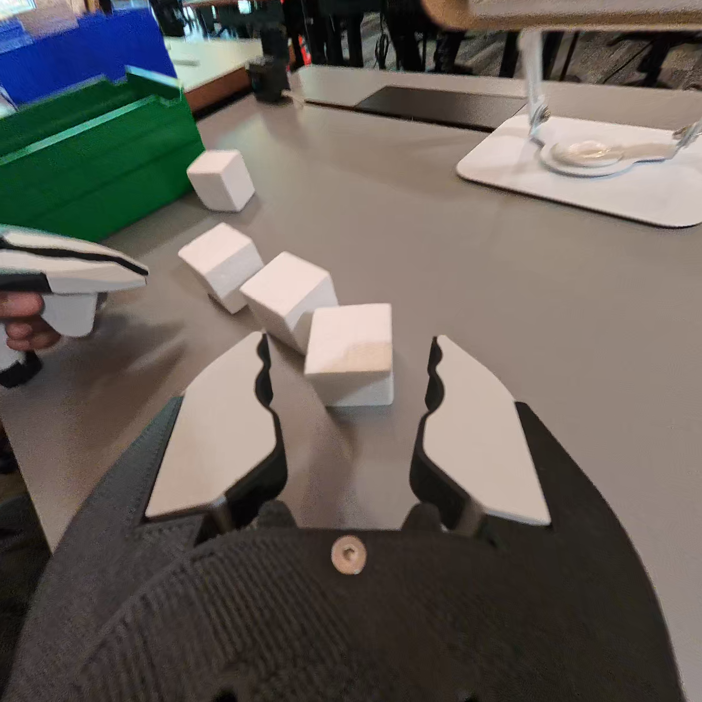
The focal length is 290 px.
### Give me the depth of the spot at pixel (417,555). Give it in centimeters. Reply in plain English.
The depth is 5.1 centimetres.

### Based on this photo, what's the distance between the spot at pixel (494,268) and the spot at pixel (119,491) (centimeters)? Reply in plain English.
About 27.7 centimetres.

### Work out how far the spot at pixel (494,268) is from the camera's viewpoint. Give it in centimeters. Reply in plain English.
Looks like 25.4 centimetres.

